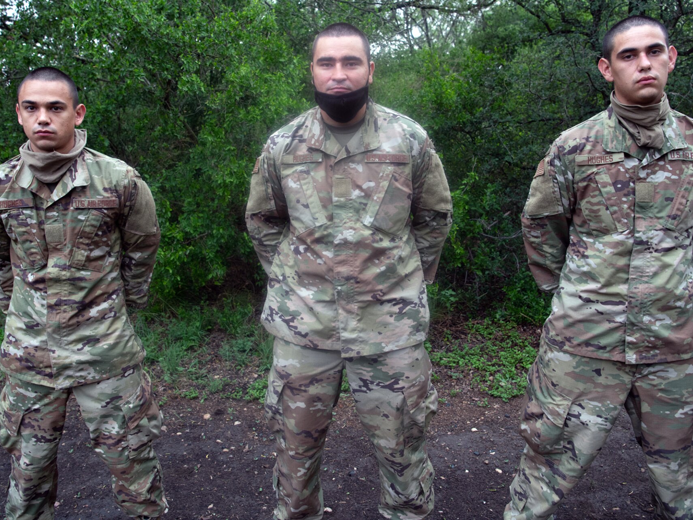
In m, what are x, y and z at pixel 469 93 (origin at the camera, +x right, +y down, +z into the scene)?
(1.14, -1.54, 5.24)

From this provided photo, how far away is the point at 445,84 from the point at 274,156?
3.00 m

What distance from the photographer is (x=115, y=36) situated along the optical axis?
4.57 metres

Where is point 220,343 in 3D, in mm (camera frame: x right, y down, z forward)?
(-1162, 767, 5223)

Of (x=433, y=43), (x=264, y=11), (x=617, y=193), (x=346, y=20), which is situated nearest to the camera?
(x=617, y=193)

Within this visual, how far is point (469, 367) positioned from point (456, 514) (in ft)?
5.84

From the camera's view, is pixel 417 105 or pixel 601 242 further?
pixel 417 105

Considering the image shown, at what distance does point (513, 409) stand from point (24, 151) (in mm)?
3523

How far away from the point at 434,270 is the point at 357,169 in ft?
2.40

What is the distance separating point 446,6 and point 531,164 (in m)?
3.25

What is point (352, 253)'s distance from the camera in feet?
8.14

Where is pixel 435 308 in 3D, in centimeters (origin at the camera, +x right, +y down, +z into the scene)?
(84, 46, 541)

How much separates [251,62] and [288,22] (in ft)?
3.64

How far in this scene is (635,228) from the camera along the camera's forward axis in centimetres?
237

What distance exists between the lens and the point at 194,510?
3.16m

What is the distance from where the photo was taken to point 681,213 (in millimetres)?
2367

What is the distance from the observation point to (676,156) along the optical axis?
2371 mm

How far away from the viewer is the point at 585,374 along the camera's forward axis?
2441 millimetres

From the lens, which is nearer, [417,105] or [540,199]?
[540,199]

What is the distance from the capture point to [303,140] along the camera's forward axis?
2.60 meters

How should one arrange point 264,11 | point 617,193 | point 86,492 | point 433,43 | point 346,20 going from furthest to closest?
point 433,43
point 346,20
point 264,11
point 86,492
point 617,193

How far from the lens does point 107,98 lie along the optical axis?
5157mm

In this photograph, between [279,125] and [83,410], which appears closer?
[83,410]
